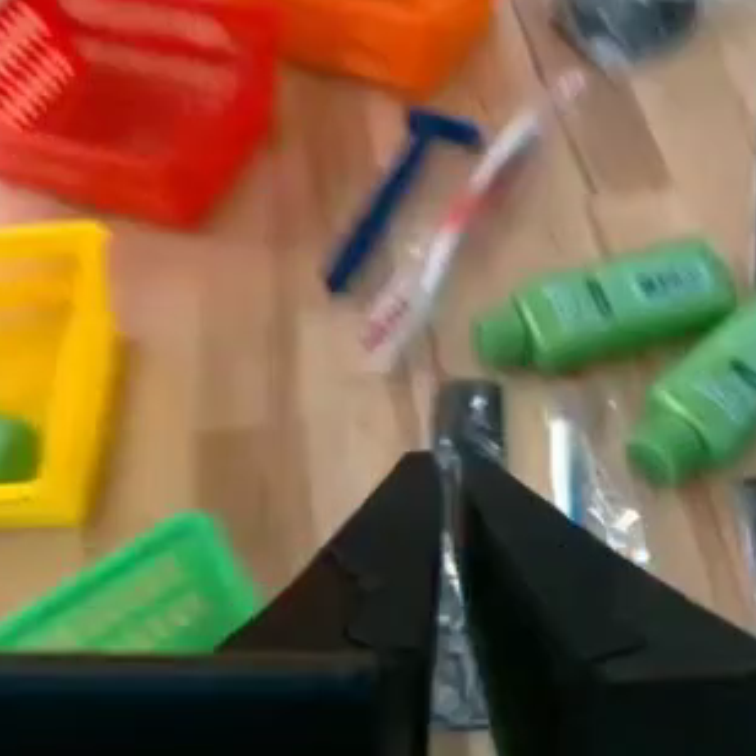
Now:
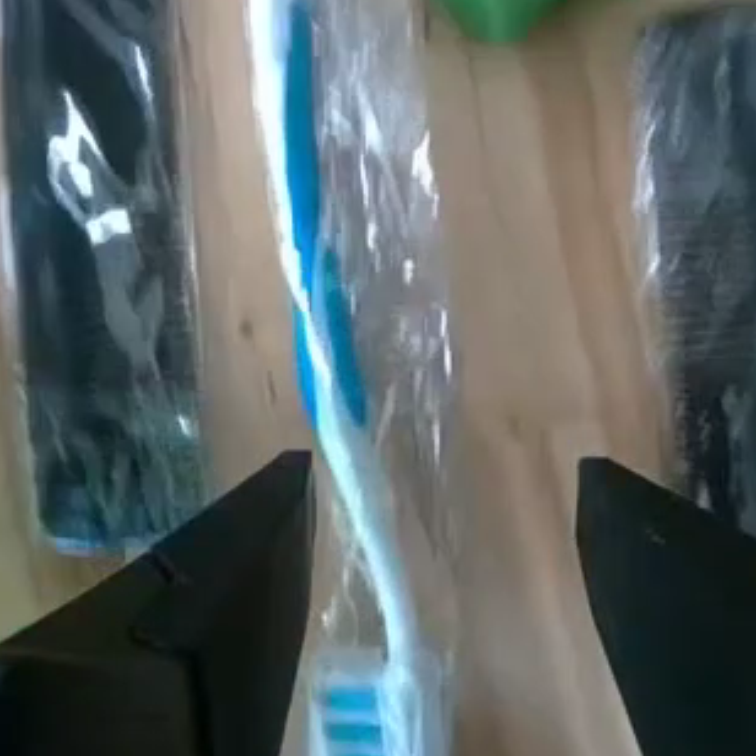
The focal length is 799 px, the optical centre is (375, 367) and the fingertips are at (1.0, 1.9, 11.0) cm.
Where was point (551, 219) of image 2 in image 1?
[700, 565]
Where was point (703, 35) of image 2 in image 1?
out of view
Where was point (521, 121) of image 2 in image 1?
[681, 519]
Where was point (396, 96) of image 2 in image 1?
[614, 492]
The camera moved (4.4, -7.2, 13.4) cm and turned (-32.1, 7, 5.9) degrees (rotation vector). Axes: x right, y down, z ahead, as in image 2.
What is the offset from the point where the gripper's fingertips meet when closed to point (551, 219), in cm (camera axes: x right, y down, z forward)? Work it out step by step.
In image 1: (700, 565)
Lens distortion: small
Without the rotation = (700, 565) rotated by (32.1, -7, -5.9) degrees = (592, 76)
Disparity in y = 76 - 219 = -143 px
Pixels from centre = 76 - 367 = -291 px
Depth = (focal length * move down - pixels from centre * move ahead) / disparity = (799 * (-7.2) - (-291) * 13.4) / (-143) = (-5752.8 - (-3899.4)) / (-143) = -1853.4 / (-143) = 13.0 cm
Right of the camera = (x - centre x) * depth / focal length = (551 - 375) * 13.0 / 799 = 2.9 cm
Down from the camera = (y - centre y) * depth / focal length = (219 - 367) * 13.0 / 799 = -2.4 cm
Offset = (right, down, depth) - fingertips = (2.9, -2.4, 13.0) - (1.0, 1.9, 11.0) = (1.9, -4.3, 2.0) cm
Is that point where the fingertips would close? no
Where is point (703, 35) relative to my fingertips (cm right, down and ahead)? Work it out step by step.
In image 1: out of view, so can't triangulate
Estimated depth: about 13.4 cm
Right of the camera = (x - centre x) * depth / focal length = (703 - 375) * 13.4 / 799 = 5.5 cm
Down from the camera = (y - centre y) * depth / focal length = (35 - 367) * 13.4 / 799 = -5.6 cm
Offset = (right, down, depth) - fingertips = (5.5, -5.6, 13.4) - (1.0, 1.9, 11.0) = (4.5, -7.5, 2.4) cm
Is that point where the fingertips would close? no
